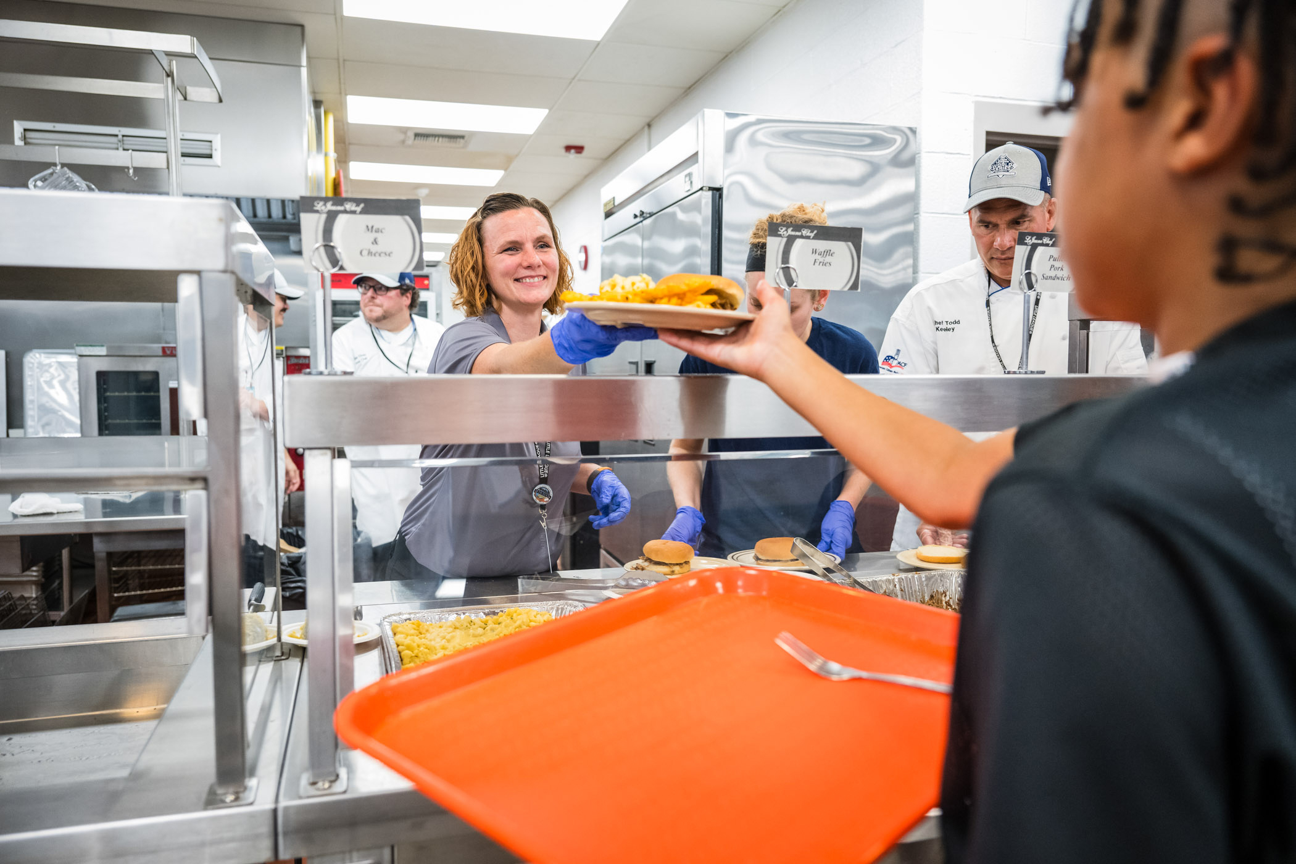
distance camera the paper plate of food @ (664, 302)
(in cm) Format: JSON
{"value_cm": 114.8}
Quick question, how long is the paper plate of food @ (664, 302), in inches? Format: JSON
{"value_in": 8.7}
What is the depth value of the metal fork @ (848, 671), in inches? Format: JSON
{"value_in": 40.1}
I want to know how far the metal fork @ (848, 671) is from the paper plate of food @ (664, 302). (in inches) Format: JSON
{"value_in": 18.0}
